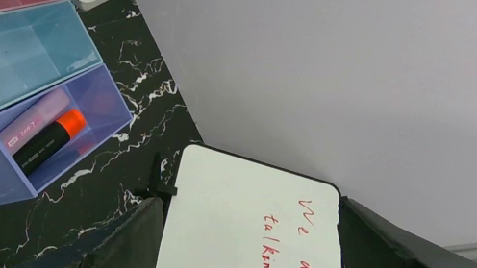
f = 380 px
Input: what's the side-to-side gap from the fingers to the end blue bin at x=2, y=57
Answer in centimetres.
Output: 26.4 centimetres to the left, approximately.
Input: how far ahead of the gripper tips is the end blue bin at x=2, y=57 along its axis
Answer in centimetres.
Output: 25.7 centimetres more.
